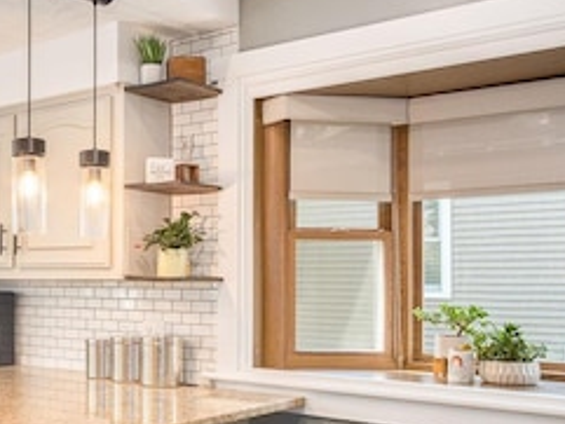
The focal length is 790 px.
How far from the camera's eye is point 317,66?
318cm

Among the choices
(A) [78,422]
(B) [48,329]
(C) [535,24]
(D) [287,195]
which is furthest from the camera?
(B) [48,329]

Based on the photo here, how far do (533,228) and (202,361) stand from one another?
1.36 m

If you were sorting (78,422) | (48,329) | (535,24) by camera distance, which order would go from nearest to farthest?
(78,422)
(535,24)
(48,329)

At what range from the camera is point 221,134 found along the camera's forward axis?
3.39 metres

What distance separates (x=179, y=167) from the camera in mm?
3292

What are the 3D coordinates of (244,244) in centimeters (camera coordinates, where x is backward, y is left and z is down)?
(-329, 16, 14)

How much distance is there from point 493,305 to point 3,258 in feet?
7.19

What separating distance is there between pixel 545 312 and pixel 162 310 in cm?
150

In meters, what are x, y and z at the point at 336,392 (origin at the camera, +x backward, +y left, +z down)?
(-3.04, -0.19, 0.68)

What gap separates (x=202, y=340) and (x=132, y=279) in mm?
400

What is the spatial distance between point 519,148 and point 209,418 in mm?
1528

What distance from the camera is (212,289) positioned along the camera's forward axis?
3.35m

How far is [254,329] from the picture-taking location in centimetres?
327

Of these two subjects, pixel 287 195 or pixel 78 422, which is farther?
pixel 287 195

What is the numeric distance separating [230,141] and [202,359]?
92 centimetres

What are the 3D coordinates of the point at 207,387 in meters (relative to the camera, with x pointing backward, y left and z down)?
(-3.25, 0.31, 0.73)

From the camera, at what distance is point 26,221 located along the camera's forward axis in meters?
2.35

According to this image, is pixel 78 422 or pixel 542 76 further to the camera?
pixel 542 76

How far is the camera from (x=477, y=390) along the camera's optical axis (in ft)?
9.36

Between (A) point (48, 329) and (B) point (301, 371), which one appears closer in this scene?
(B) point (301, 371)

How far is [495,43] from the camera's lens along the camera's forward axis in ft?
9.44

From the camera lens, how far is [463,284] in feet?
10.8
